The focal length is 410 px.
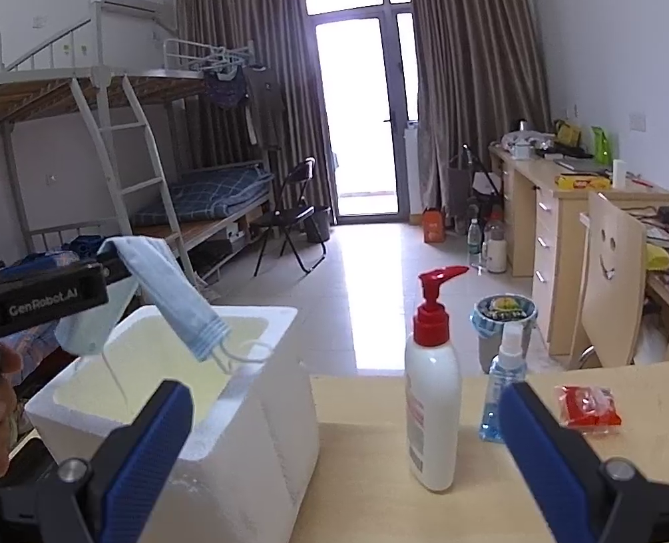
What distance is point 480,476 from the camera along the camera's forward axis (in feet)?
1.070

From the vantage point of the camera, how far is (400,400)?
45.0 centimetres

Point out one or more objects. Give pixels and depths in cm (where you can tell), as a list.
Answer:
- red packet (588, 405): 34.8 cm
- small blue spray bottle (503, 385)
- chair (614, 277): 78.2 cm
- mask (174, 295): 21.6 cm

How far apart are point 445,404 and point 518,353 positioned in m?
0.099

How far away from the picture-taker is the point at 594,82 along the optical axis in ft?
6.159

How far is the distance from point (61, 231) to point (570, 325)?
276.8 cm

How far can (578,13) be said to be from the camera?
6.006 ft

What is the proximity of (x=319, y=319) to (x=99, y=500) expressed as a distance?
217.1 centimetres

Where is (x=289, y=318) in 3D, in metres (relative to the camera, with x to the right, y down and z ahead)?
(-0.036, 0.038, 0.326)

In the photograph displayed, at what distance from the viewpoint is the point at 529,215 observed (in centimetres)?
220.6

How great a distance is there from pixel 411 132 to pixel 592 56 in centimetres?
184.6

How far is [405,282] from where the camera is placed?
2.541 metres

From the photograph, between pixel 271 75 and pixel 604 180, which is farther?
pixel 271 75

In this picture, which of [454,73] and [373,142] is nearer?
[454,73]

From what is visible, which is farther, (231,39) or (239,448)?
(231,39)

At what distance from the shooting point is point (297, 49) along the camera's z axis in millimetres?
3254

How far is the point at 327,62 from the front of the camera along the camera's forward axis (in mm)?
3410

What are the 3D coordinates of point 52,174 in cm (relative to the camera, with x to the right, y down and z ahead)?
(-195.5, -66.7, 227.4)
